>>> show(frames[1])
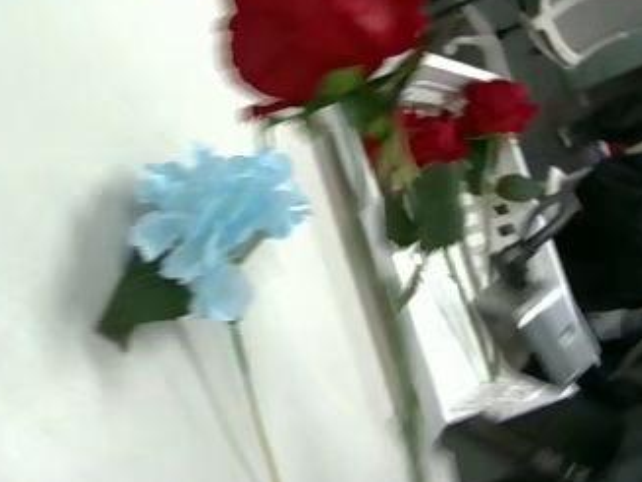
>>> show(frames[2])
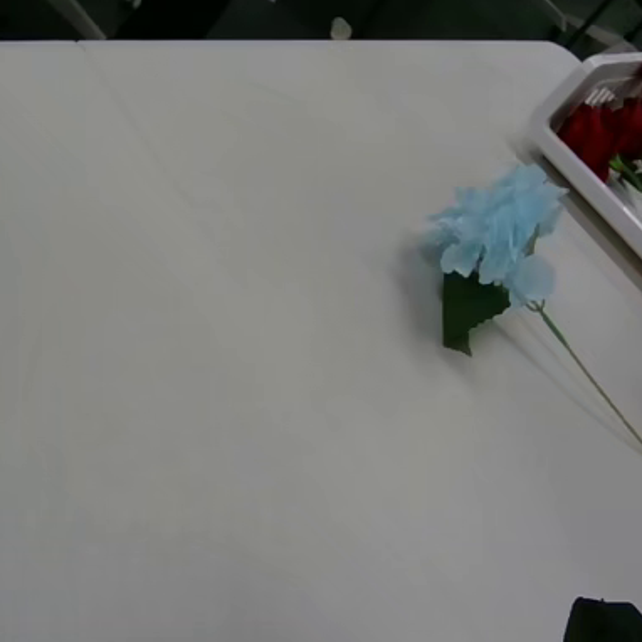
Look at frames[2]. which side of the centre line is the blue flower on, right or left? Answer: right
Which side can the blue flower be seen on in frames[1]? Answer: left
